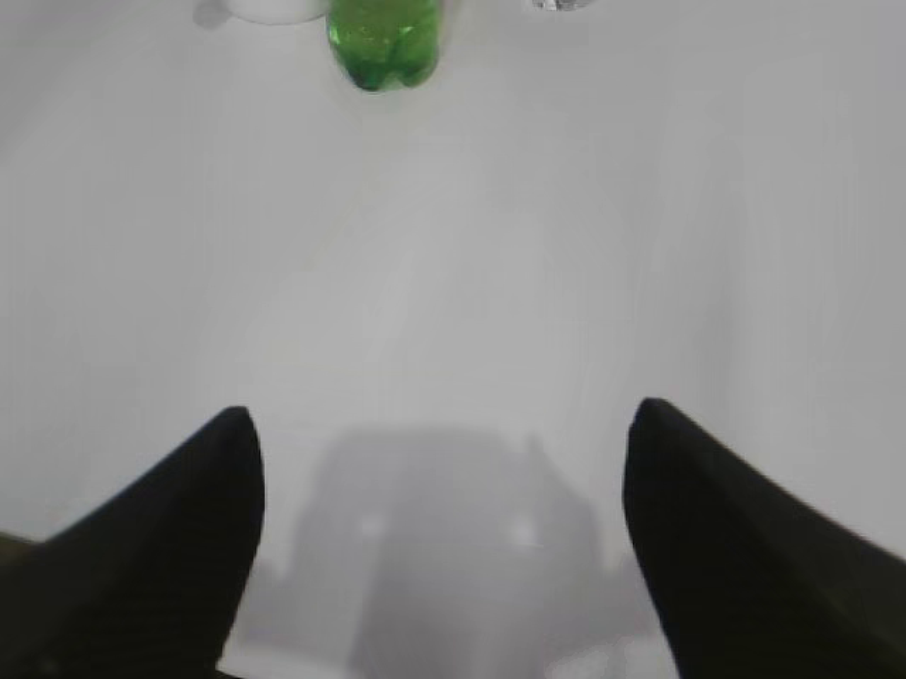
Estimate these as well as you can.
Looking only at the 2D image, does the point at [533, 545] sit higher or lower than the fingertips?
Lower.

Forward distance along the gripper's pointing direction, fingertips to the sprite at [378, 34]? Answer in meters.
0.265 meters.

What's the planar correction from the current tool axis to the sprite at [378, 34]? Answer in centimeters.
2.9 centimeters to the left and 5.7 centimeters up.

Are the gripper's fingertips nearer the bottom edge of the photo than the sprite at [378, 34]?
Yes.

